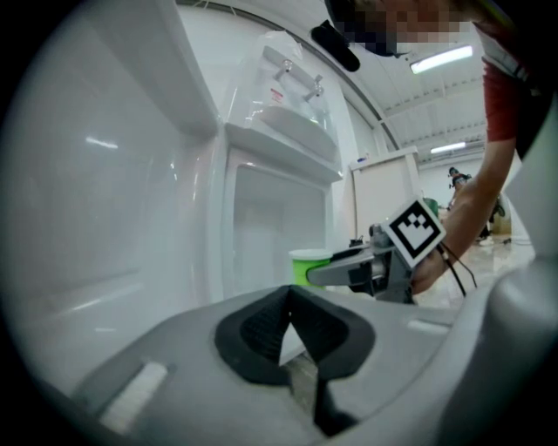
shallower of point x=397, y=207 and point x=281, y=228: point x=281, y=228
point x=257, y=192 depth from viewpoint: 13.1 in
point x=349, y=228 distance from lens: 33.3 in
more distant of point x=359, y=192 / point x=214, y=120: point x=359, y=192
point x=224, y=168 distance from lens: 6.2 in
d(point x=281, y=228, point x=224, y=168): 11.3 in
